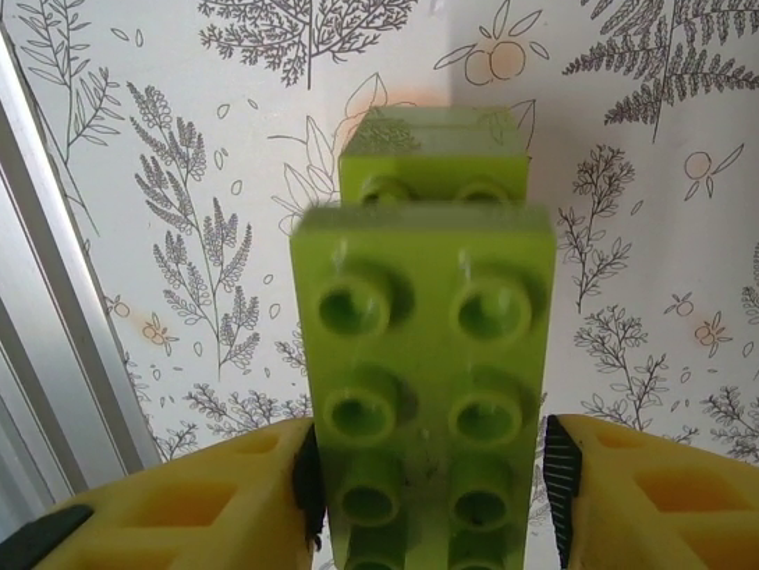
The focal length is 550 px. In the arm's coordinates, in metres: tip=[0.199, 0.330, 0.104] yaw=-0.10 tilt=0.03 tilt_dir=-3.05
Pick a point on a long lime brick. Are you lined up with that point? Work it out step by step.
Long lime brick: at (429, 361)
Where the gripper would land: (437, 442)
Gap right in the picture ≈ 0.000 m
Gap up in the picture ≈ 0.023 m
Picture right, in the arm's axes = (cos(yaw), sin(yaw)) = (cos(-0.10), sin(-0.10)) = (0.995, -0.100)
Picture up, in the arm's axes = (-sin(yaw), cos(yaw)) = (0.100, 0.995)
Move = gap right × picture right + gap up × picture up = 0.000 × (0.995, -0.100) + 0.023 × (0.100, 0.995) = (0.002, 0.023) m
New position = tip + move = (0.199, 0.330) + (0.002, 0.023) = (0.201, 0.353) m
Length of the move = √(0.002² + 0.023²) = 0.023 m
Lined up (within 0.02 m)? 0.023 ≥ 0.02, so no
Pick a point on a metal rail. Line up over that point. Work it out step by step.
Metal rail: at (36, 319)
Where the gripper would land: (437, 442)
Gap right in the picture ≈ -0.153 m
Gap up in the picture ≈ -0.042 m (as if seen from straight overhead; perspective puts the point's pixel above the landing spot)
Picture right, in the arm's axes = (cos(yaw), sin(yaw)) = (cos(-0.10), sin(-0.10)) = (0.995, -0.100)
Picture up, in the arm's axes = (-sin(yaw), cos(yaw)) = (0.100, 0.995)
Move = gap right × picture right + gap up × picture up = -0.153 × (0.995, -0.100) + (-0.042) × (0.100, 0.995) = (-0.156, -0.026) m
New position = tip + move = (0.199, 0.330) + (-0.156, -0.026) = (0.043, 0.304) m
Length of the move = √((-0.156)² + (-0.026)²) = 0.158 m
Lined up to begin with (within 0.02 m)? 0.158 ≥ 0.02, so no
